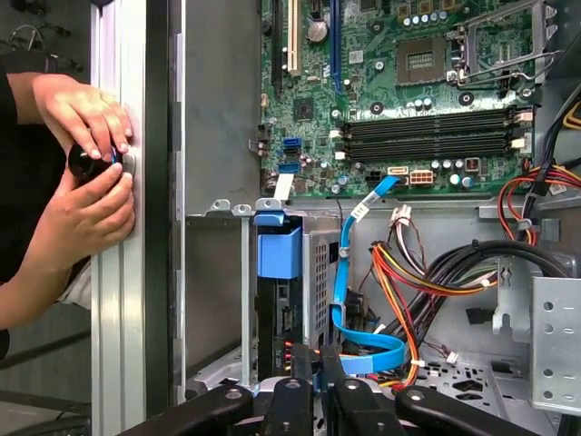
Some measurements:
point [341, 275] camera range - 281 millimeters
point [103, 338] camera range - 485 millimeters
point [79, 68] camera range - 1584 millimeters
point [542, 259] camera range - 213 millimeters
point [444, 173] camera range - 307 millimeters
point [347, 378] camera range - 119 millimeters
